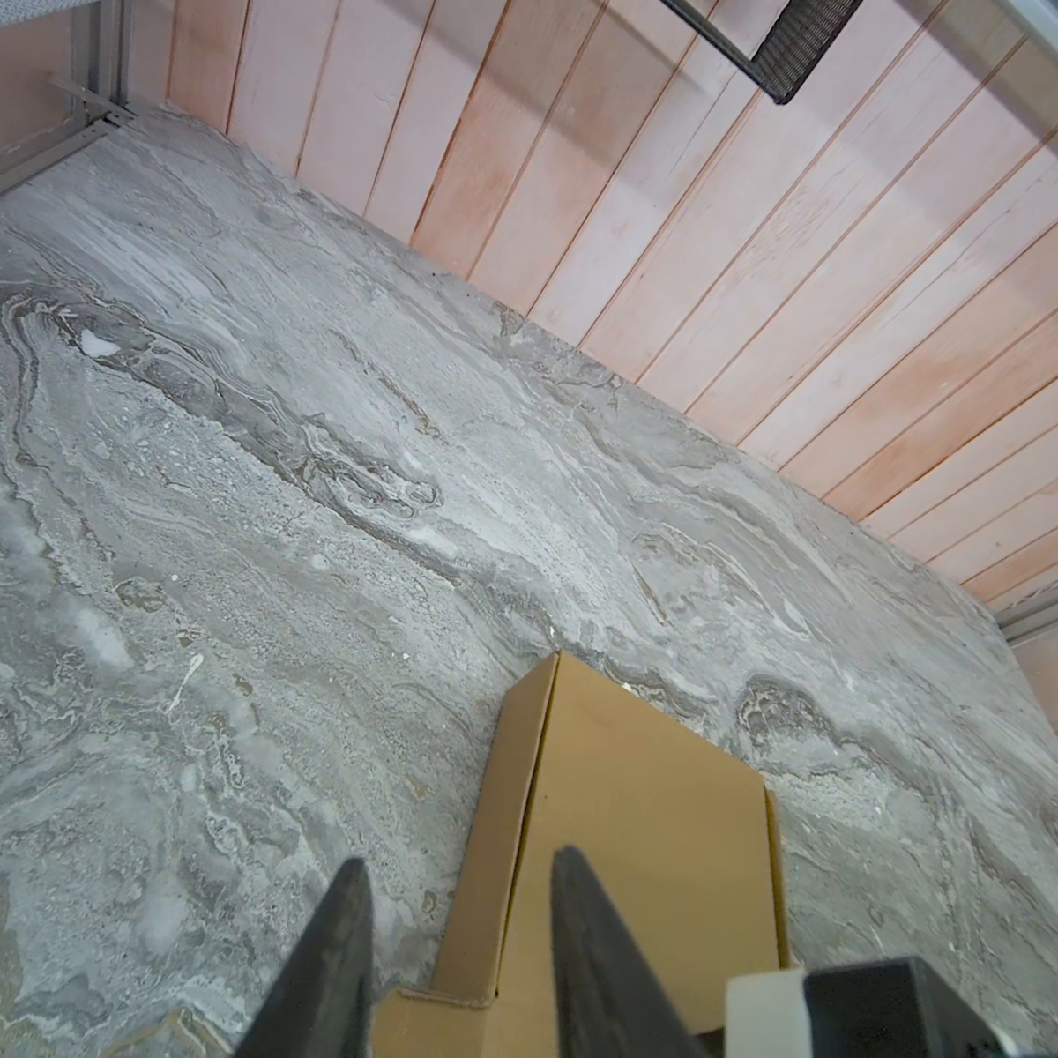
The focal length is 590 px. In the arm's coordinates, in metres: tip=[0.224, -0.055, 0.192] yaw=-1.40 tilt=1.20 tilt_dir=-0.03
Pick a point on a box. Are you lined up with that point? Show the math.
Box: at (604, 780)
Going straight down, the gripper lands at: (237, 994)
Gap right in the image ≈ 0.145 m
Gap up in the image ≈ 0.077 m
Image right, in the arm's axes = (cos(yaw), sin(yaw)) = (cos(-1.40), sin(-1.40)) = (0.170, -0.985)
Image up, in the arm's axes = (-sin(yaw), cos(yaw)) = (0.985, 0.170)
Move = gap right · image right + gap up · image up = 0.145 · (0.170, -0.985) + 0.077 · (0.985, 0.170) = (0.100, -0.130) m
Goal = tip + move = (0.224, -0.055) + (0.100, -0.130) = (0.324, -0.185) m
Distance to move = √(0.100² + (-0.130)²) = 0.164 m
Lined up (within 0.02 m)? 0.164 ≥ 0.02, so no
